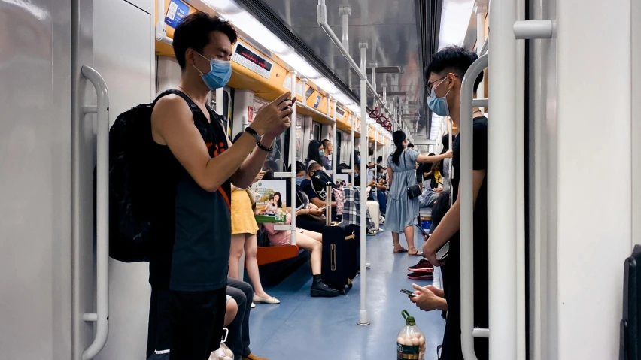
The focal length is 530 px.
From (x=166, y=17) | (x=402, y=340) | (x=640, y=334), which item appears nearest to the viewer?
(x=640, y=334)

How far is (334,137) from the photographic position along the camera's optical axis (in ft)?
31.1

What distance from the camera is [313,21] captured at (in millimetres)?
6414

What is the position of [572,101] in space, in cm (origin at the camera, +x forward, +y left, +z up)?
(74, -36, 11)

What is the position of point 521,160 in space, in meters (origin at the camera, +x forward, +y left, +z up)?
(0.91, -0.35, 0.03)

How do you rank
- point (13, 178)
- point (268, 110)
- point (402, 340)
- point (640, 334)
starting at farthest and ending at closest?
point (402, 340)
point (268, 110)
point (13, 178)
point (640, 334)

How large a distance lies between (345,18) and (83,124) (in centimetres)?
336

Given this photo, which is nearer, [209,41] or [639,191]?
[639,191]

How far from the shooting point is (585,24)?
743 millimetres

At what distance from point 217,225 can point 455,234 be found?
0.86 meters

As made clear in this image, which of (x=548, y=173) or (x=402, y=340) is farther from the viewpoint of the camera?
(x=402, y=340)

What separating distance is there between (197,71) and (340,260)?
400 cm

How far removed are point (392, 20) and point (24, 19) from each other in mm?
5620

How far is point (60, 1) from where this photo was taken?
1369 millimetres

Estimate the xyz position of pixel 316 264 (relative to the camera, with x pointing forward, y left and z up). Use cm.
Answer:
(575, 5, -92)

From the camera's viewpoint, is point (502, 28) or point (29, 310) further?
point (29, 310)

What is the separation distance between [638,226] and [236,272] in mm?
3953

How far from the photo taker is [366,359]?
3.72m

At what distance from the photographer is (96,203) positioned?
1.62m

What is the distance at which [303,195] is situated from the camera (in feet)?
22.7

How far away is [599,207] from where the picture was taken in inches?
29.6

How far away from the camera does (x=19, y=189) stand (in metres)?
1.21

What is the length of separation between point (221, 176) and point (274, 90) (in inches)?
217
